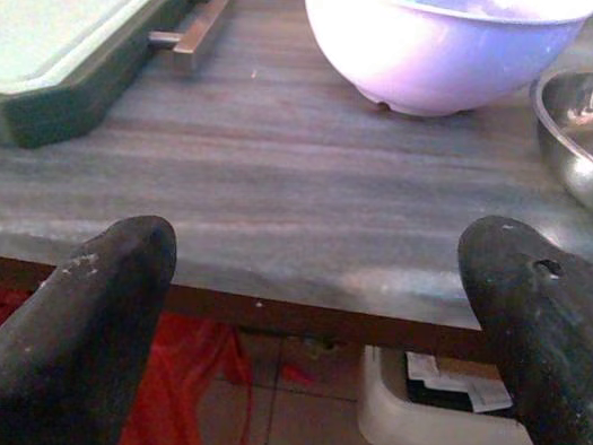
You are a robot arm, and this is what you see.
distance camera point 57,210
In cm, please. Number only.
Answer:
16
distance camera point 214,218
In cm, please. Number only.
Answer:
17
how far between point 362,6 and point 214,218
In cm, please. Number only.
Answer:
11
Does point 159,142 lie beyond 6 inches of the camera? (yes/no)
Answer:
Yes
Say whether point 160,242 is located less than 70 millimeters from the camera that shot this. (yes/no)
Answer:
No
